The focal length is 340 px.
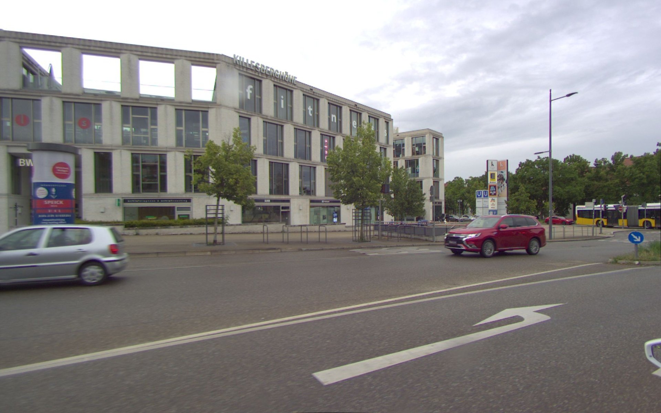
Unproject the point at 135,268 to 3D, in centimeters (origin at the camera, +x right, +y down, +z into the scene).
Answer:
(-479, 139, 822)

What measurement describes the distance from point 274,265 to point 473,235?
802 centimetres

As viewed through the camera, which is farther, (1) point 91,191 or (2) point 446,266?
(1) point 91,191

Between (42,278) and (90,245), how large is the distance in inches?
43.6

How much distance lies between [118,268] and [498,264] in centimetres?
1048

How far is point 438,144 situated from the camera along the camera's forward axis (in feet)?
215

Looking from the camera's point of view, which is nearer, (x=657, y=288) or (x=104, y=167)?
(x=657, y=288)

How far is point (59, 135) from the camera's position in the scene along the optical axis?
2765 centimetres

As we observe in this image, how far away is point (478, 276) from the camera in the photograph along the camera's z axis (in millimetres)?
8365

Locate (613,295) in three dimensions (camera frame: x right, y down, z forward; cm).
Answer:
(511, 152, 619)

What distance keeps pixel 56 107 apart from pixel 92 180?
20.3 ft

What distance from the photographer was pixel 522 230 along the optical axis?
46.5 ft

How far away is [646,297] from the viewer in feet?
19.4

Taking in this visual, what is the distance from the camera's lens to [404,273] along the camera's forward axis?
8.93 metres

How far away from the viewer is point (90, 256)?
25.7 feet

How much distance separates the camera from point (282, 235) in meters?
21.5

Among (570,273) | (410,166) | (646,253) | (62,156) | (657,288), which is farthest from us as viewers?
(410,166)

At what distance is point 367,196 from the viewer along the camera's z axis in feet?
58.7

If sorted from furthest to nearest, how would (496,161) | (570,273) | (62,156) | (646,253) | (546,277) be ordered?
(496,161) > (62,156) > (646,253) > (570,273) > (546,277)

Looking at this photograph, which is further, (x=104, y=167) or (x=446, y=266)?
(x=104, y=167)

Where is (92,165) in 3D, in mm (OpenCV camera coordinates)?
(-20171, -3536, 28427)

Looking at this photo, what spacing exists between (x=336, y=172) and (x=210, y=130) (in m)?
17.1

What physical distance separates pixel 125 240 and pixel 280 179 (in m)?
28.7
